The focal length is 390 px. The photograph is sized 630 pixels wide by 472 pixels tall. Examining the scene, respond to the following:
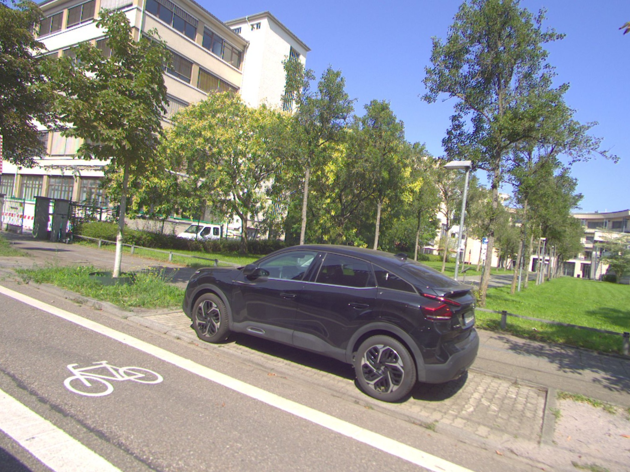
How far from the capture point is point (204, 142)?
17.1m

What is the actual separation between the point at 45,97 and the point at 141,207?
1172 centimetres

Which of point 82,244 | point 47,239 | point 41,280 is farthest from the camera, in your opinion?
point 47,239

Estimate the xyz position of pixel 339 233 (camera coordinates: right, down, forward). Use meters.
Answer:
(1.56, -0.14, 24.12)

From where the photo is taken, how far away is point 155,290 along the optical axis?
839 centimetres

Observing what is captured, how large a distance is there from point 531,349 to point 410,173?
17.9m

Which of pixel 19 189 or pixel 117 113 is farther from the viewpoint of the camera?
pixel 19 189

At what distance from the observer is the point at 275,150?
49.3 ft

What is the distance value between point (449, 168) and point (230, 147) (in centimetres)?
1079

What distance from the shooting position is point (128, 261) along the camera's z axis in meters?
13.7

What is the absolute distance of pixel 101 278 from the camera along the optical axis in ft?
27.0

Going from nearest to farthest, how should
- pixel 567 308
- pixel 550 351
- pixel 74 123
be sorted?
pixel 550 351
pixel 74 123
pixel 567 308

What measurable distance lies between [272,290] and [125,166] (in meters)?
5.55

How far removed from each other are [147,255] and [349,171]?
9.85 metres

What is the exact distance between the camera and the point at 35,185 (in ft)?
135

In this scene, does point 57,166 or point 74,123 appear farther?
point 57,166

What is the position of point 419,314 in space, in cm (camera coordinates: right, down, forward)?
(109, 78, 395)

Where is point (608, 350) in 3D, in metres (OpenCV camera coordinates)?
(5.52, 2.07, 6.92)

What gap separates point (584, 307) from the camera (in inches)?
555

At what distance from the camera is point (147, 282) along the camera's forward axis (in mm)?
8477

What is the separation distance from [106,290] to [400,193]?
696 inches

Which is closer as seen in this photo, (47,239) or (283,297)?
(283,297)

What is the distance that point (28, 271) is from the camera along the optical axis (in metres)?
9.06
